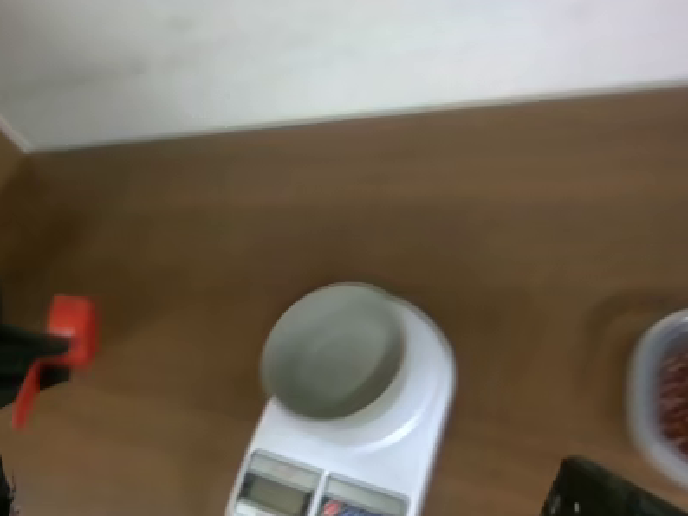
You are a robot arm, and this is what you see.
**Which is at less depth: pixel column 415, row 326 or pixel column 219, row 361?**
pixel column 415, row 326

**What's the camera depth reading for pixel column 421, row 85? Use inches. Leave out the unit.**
27.2

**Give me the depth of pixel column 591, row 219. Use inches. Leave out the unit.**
21.1

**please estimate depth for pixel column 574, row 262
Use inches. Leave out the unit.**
20.3

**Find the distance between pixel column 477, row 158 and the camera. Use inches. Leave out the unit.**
24.9

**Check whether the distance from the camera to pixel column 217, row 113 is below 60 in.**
yes

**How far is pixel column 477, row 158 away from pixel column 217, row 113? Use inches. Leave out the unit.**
15.7

